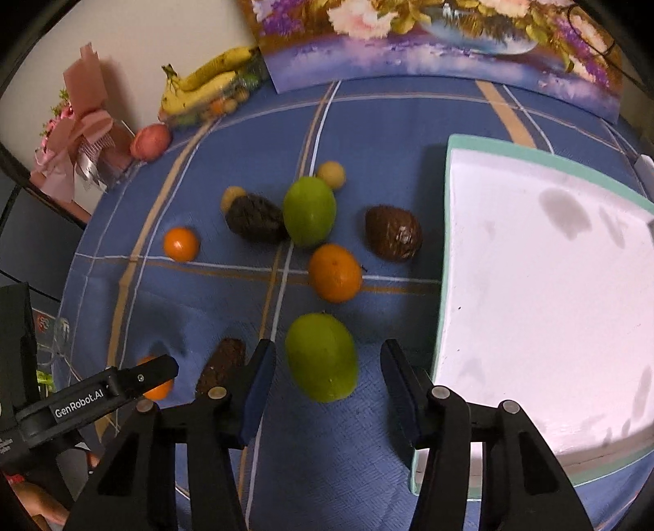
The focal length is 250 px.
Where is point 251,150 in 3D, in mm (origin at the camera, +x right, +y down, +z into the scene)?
(-84, -147, 249)

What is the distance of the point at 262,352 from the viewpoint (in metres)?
0.098

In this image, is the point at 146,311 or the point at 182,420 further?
the point at 146,311

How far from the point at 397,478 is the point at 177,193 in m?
0.365

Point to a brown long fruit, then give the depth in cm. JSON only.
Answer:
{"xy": [222, 363], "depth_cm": 14.9}

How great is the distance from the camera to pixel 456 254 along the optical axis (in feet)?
0.478

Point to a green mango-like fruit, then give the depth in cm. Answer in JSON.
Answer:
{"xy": [321, 358], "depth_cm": 11.9}

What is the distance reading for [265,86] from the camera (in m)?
0.327

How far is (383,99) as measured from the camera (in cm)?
22.2

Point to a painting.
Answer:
[429, 41]

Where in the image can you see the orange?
(159, 391)

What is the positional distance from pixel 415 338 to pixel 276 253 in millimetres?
117

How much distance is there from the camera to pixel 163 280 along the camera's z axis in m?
0.220

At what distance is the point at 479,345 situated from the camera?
0.123 m

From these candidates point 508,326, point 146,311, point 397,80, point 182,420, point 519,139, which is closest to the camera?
point 182,420

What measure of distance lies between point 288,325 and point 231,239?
98 millimetres

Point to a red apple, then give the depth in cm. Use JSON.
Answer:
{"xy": [151, 141], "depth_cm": 32.0}

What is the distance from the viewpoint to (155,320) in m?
0.205

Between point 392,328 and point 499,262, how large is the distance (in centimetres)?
8.4

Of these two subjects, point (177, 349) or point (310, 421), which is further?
point (177, 349)

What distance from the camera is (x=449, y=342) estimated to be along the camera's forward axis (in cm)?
13.0

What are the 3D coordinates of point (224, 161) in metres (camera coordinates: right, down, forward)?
(-0.122, -0.143, 0.259)
